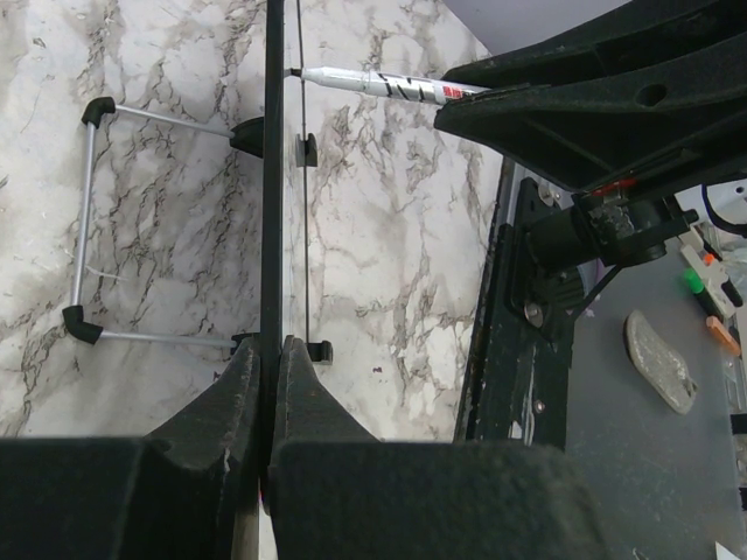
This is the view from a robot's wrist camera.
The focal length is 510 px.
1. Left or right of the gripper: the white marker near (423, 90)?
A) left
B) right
B) right
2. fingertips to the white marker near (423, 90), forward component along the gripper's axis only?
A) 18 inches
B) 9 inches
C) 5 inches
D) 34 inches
C) 5 inches
